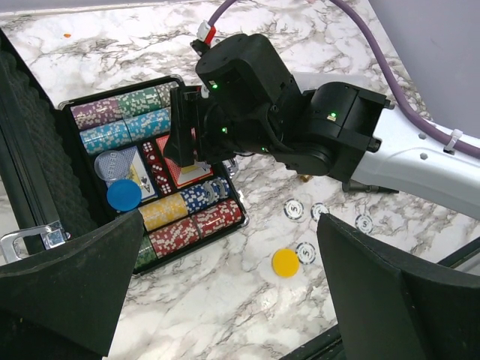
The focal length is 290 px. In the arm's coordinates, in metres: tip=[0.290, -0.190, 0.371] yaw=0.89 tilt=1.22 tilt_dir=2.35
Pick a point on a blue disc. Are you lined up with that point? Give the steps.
Blue disc: at (124, 194)
Spot straight below the gripper: (174, 264)
Error right in the image: about -0.086 m
Error up in the image: about 0.098 m
Image right, in the arm's axes = (cos(yaw), sin(yaw)) = (cos(0.89), sin(0.89)) = (0.629, 0.777)
Image up, in the arm's axes = (-sin(yaw), cos(yaw)) = (-0.777, 0.629)
Move = error right * image right + error up * image up = -0.086 * (0.629, 0.777) + 0.098 * (-0.777, 0.629) = (-0.130, -0.005) m
New position = tip + move = (0.290, -0.190) + (-0.130, -0.005) = (0.160, -0.195) m
Distance to move = sqrt((-0.130)^2 + (-0.005)^2) = 0.130 m
Lined up (within 0.02 m)? 0.130 >= 0.02, so no
